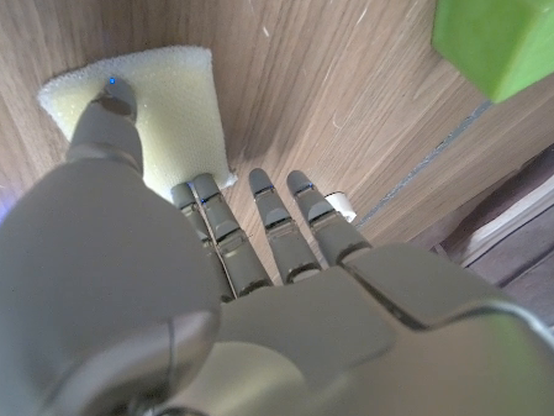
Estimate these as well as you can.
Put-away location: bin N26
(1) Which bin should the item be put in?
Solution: Bin N26
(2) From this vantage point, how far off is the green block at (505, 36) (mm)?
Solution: 143
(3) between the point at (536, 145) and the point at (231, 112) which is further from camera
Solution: point at (536, 145)
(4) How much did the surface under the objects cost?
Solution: I can't tell from a photo.
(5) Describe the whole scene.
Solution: A gray robotic hand reaches over a wood-grain surface, with its thumb over a pale yellow, sponge-like pad. Part of a bright green block shows at the top right, and a small white item is partly hidden behind a finger.
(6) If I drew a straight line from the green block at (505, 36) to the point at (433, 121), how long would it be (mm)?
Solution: 137
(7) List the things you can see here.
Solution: I can see a gray robotic hand, a pale yellow sponge-like pad, part of a green block and a small white item on a wood-grain surface.
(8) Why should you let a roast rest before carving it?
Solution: Resting helps the meat hold on to its juices when it is cut.
